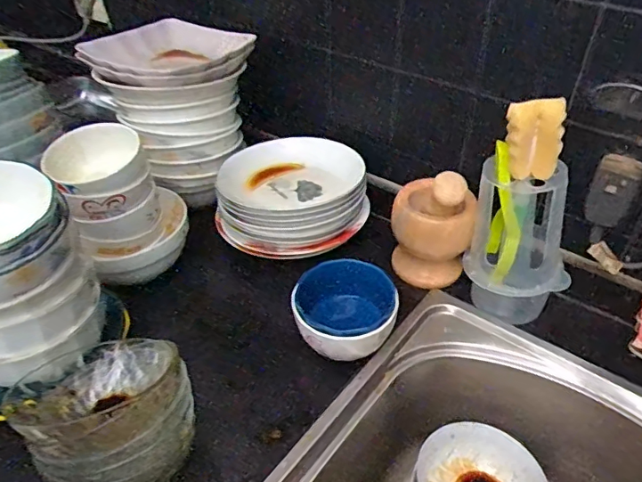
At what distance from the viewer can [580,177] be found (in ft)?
1.803

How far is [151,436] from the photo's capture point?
0.394 meters

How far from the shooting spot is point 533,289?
0.564 meters

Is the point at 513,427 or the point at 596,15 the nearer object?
the point at 596,15

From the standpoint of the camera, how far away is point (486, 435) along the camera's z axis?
603 millimetres

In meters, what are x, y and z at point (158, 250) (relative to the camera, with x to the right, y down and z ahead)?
(-0.196, 0.013, 0.637)

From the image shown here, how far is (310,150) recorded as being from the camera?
0.752 meters

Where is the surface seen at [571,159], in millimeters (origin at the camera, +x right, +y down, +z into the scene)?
(277, -90, 552)

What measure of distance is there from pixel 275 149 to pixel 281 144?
0.038 ft

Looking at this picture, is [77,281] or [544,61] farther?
[544,61]

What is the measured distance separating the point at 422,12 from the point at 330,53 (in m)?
0.149

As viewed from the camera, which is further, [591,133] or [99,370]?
[591,133]

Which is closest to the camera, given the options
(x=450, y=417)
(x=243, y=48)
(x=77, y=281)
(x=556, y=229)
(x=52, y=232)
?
(x=52, y=232)

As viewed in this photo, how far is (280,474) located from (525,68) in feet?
1.615

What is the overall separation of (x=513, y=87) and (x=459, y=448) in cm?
43.3

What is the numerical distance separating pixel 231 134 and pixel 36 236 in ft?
1.241

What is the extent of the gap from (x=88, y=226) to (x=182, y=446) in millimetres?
274

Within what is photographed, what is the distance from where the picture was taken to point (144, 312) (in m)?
0.614

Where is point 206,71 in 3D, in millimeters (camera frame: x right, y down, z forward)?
(-147, -219, 684)

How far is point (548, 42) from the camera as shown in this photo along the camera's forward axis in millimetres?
530

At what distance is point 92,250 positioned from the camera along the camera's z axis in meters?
0.586

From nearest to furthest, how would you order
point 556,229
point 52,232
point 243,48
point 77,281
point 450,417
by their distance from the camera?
point 52,232, point 77,281, point 556,229, point 450,417, point 243,48

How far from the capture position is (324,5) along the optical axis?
0.660m
